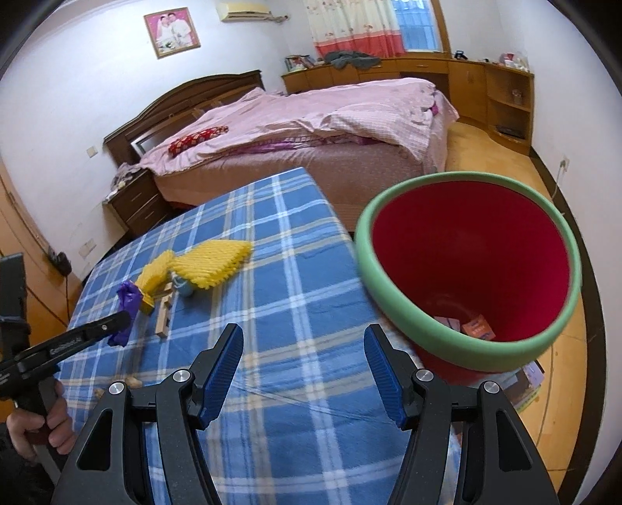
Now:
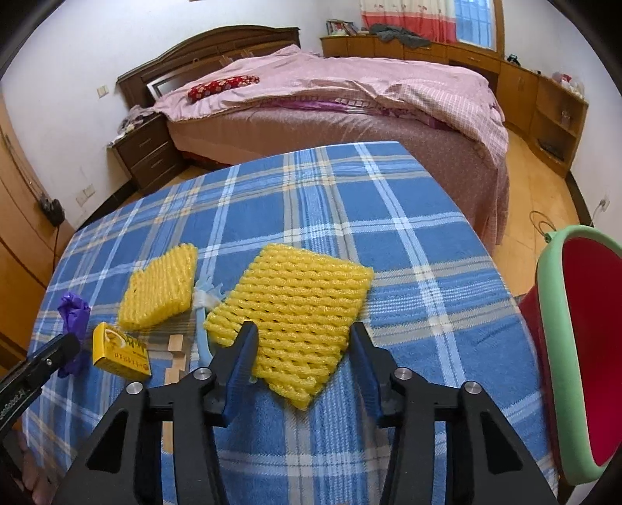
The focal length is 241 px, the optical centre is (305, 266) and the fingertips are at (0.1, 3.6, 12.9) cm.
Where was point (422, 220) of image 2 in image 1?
[295, 209]
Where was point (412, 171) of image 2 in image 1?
[301, 184]
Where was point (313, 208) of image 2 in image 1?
[239, 218]
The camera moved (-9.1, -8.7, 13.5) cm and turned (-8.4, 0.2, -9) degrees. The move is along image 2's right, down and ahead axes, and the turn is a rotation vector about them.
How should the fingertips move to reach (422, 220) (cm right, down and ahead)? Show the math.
Match in image 1: (295, 209)
Lens distortion: too large to triangulate
Depth ~ 17.0 cm
Right of the camera ~ 9.1 cm
Down from the camera ~ -3.6 cm
From the fingertips = (right, down, depth) - fingertips = (9.1, -3.6, 17.0) - (0.1, 3.6, 12.9) = (9.0, -7.2, 4.1) cm
Between the fingers? no
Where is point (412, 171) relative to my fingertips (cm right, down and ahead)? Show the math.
Match in image 1: (301, 184)
Lens distortion: too large to triangulate
Depth ~ 21.3 cm
Right of the camera ~ 10.8 cm
Down from the camera ~ -9.6 cm
From the fingertips = (right, down, depth) - fingertips = (10.8, -9.6, 21.3) - (0.1, 3.6, 12.9) = (10.7, -13.2, 8.4) cm
Between the fingers? no
